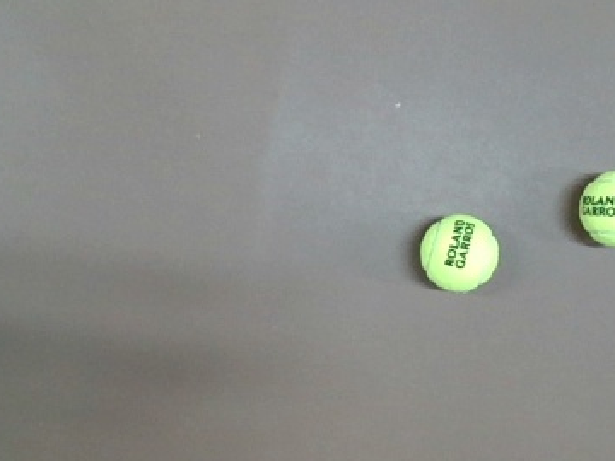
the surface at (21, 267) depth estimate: 61 cm
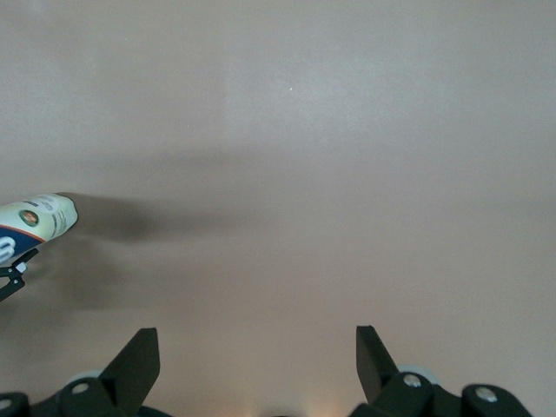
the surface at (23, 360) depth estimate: 66 cm
